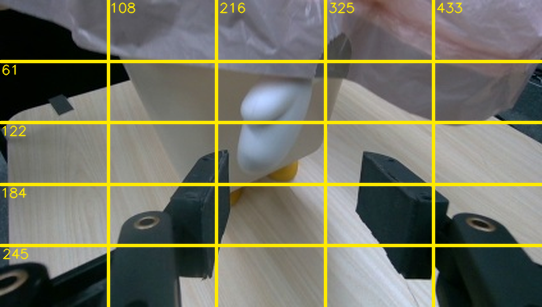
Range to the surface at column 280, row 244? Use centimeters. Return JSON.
{"value_cm": 27.3}
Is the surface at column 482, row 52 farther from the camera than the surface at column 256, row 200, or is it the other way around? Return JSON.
{"value": "surface at column 256, row 200"}
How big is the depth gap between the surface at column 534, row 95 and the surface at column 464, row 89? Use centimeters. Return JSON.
{"value_cm": 138.8}
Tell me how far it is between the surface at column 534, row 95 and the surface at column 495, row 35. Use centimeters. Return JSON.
{"value_cm": 197.0}
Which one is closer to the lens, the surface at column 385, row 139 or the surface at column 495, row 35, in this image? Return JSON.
{"value": "surface at column 495, row 35"}
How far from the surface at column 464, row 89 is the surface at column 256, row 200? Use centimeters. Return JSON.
{"value_cm": 22.7}
